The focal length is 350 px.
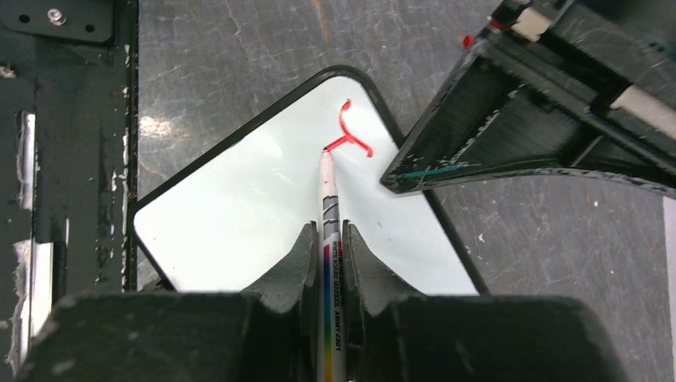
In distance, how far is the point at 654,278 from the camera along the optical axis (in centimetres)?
50.2

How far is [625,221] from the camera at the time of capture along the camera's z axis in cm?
48.6

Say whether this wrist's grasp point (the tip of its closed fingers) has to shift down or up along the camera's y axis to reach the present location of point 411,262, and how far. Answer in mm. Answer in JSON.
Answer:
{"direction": "down", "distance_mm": 24}

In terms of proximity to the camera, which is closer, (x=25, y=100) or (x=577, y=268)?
(x=25, y=100)

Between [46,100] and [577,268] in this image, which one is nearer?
[46,100]

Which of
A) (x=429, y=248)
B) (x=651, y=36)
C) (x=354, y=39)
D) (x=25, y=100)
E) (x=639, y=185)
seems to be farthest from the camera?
(x=354, y=39)

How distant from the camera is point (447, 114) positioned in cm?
15.6

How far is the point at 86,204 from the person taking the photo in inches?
10.51

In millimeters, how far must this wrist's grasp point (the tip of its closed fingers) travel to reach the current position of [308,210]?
61

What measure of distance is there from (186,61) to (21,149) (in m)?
0.139

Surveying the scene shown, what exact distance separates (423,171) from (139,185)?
23.2 centimetres

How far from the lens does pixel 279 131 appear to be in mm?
196

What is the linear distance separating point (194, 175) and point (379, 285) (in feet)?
0.597

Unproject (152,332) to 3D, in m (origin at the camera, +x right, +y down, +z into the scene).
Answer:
(-0.017, 0.013, 0.031)

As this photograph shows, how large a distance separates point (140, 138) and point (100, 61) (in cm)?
6.7

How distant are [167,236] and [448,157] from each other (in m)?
0.201

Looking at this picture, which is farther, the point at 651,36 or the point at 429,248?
the point at 429,248

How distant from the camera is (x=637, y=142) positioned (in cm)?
12.5

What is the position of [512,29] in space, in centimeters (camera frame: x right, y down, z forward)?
(6.3, -5.8, 12.2)

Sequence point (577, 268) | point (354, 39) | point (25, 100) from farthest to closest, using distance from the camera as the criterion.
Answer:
1. point (577, 268)
2. point (354, 39)
3. point (25, 100)

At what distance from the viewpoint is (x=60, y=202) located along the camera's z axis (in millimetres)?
261

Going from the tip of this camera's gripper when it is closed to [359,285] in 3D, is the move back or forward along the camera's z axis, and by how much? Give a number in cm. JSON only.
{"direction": "back", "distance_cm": 7.1}

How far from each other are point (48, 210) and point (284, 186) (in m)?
0.194

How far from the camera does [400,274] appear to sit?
20.3cm

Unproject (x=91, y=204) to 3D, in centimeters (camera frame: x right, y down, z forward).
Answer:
(-19.2, 1.0, 26.8)

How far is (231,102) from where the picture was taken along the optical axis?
0.309m

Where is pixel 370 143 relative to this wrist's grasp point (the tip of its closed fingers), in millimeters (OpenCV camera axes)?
(20, -42, 33)
